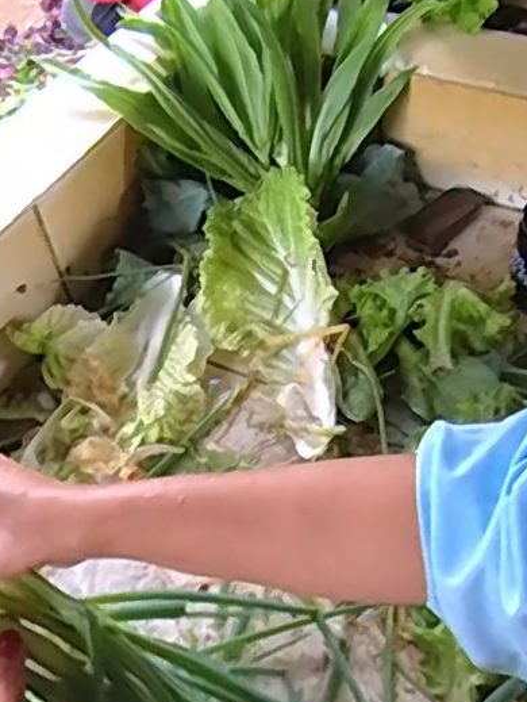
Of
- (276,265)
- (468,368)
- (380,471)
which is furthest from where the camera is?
(276,265)

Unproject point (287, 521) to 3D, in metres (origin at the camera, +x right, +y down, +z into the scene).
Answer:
(0.012, 0.085, 0.398)

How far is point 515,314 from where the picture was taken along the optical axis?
26.96 inches

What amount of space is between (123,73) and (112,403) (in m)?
0.312

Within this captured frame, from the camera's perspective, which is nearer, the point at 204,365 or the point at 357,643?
the point at 357,643

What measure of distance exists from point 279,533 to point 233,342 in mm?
296

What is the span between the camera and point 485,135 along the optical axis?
2.352 feet

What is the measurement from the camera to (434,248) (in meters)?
0.744

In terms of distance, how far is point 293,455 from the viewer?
62.4cm

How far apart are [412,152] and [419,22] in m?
0.132

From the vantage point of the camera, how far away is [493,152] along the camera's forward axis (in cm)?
72.7

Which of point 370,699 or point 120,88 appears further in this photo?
point 120,88

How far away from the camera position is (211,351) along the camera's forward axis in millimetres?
678

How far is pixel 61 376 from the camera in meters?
0.673

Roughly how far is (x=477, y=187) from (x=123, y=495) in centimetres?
53.0

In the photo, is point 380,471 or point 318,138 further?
point 318,138

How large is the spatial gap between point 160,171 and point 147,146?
29mm

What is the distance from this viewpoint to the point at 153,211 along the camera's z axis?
74.6 centimetres

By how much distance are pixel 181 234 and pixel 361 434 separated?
0.289 m

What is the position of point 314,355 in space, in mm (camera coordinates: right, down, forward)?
(45, 2, 665)

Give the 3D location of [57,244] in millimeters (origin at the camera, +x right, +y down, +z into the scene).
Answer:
(-186, -98, 683)

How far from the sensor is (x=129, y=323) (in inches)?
27.12

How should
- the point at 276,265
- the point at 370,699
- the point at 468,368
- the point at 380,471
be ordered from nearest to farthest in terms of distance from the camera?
the point at 380,471 → the point at 370,699 → the point at 468,368 → the point at 276,265
